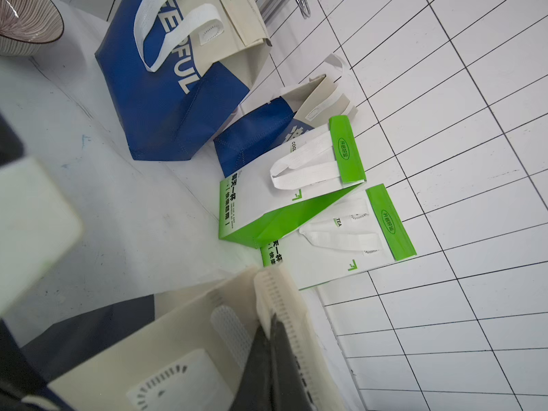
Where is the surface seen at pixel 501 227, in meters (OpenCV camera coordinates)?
(0.413, 0.037, 0.424)

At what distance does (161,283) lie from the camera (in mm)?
324

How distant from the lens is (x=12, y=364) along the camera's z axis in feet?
0.296

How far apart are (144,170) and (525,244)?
2.172 ft

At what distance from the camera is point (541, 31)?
375mm

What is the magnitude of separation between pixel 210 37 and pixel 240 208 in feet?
0.763

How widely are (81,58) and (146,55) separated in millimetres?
159

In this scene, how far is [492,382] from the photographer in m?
0.452

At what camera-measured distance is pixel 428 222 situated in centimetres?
48.5

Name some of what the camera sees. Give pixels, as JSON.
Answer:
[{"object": "bag", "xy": [181, 338]}]

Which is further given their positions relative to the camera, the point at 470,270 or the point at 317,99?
the point at 470,270

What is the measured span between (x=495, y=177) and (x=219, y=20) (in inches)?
20.19

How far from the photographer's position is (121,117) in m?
0.337

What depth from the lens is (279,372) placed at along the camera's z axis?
6.7 cm

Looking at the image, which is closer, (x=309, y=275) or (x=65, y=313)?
(x=65, y=313)

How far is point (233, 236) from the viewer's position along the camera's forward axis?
16.48 inches

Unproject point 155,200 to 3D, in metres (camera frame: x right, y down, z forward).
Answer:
(-0.189, -0.008, 0.363)

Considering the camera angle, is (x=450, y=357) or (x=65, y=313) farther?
(x=450, y=357)
